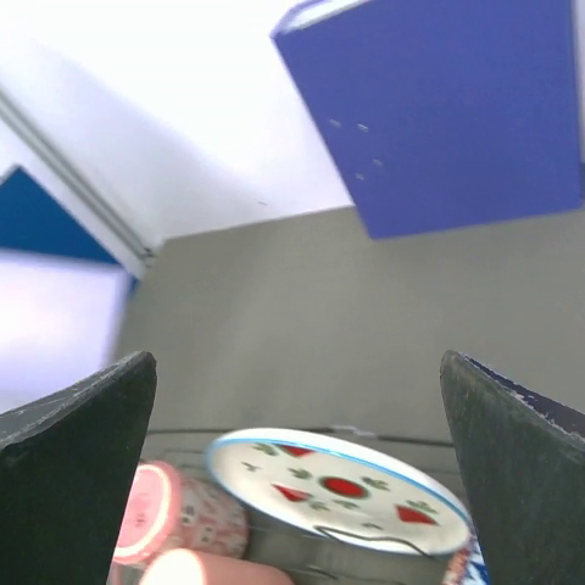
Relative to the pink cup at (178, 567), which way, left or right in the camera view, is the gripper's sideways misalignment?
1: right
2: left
1

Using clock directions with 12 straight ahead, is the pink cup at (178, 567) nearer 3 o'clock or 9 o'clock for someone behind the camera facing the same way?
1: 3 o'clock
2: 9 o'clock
2

